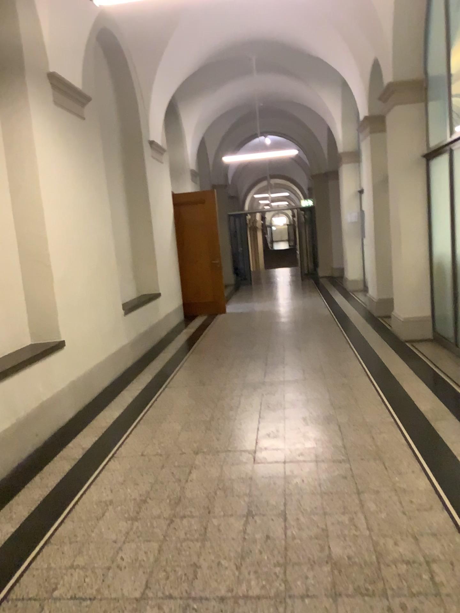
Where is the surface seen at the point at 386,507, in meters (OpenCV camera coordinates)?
(0.80, 1.05, 2.63)

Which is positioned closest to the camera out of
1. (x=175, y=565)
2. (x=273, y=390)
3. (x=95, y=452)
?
(x=175, y=565)

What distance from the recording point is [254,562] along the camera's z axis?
229cm

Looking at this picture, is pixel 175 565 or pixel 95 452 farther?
pixel 95 452

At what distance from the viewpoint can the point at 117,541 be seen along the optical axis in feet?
8.31

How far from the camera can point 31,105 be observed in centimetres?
428

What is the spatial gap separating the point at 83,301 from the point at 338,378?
8.37 feet

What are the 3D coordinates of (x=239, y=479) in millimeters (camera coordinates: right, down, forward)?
(52, 1050, 3070)

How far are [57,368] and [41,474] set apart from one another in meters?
1.11

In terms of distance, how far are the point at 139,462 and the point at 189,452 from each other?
1.13 ft

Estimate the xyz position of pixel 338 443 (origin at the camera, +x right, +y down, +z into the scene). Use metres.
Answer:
(0.73, 0.94, 3.46)

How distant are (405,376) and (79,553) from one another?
11.0 feet

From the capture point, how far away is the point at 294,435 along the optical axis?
3.65 metres

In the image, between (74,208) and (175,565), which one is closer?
(175,565)

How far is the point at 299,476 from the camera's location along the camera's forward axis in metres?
3.04

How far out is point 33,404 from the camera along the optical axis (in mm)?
3852

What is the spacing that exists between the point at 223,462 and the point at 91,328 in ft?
7.38

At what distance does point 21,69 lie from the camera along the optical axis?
13.9ft

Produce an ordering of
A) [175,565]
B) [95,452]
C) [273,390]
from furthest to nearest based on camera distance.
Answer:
[273,390], [95,452], [175,565]

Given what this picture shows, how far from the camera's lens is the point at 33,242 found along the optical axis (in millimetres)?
4332

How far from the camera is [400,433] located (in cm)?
354

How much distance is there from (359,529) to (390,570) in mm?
304
